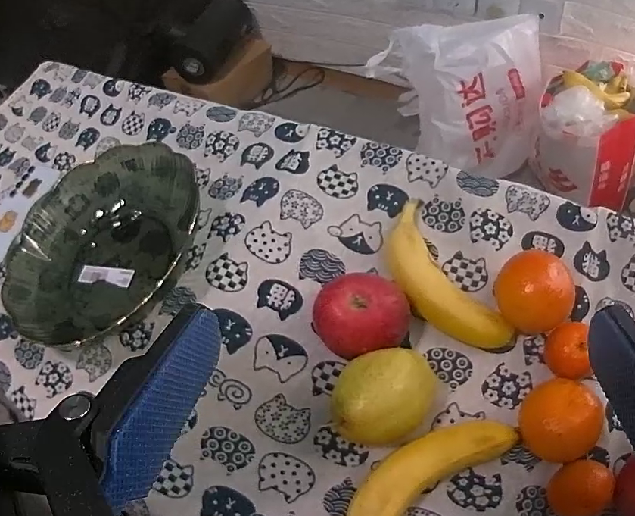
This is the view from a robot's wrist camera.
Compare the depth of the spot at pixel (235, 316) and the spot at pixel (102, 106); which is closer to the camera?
the spot at pixel (235, 316)
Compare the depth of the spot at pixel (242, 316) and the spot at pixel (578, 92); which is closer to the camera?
the spot at pixel (242, 316)
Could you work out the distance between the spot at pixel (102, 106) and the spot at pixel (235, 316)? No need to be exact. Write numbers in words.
forty-one centimetres
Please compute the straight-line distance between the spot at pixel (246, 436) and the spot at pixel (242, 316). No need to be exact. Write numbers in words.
ten centimetres
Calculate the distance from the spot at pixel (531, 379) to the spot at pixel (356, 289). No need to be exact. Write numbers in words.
sixteen centimetres
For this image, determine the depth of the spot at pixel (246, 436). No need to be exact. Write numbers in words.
thirty-five centimetres
